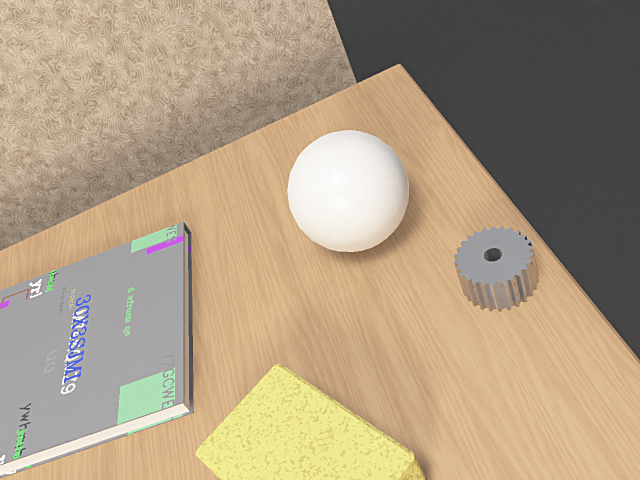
### How far away does the ball at (348, 191) sit from the point where this was shot? [centimetres]
36.2 cm.

### How far into the scene is the gear at (497, 268), counting from the camera? [centimetres]
34.0 cm.

### Tell me the distance between the camera and pixel (170, 374). [centimetres]
37.7 cm.

### Let me check the distance from the gear at (497, 268) to the ball at (348, 191). [centimetres]
8.2 cm.

### From pixel (327, 181), how far is pixel (170, 374)? [centimetres]
13.1 cm.

### What distance separates pixel (128, 306) from the camera? [centimetres]
42.6 cm.

### What distance is pixel (130, 327) from the camera at? [centimetres]
41.2 cm.

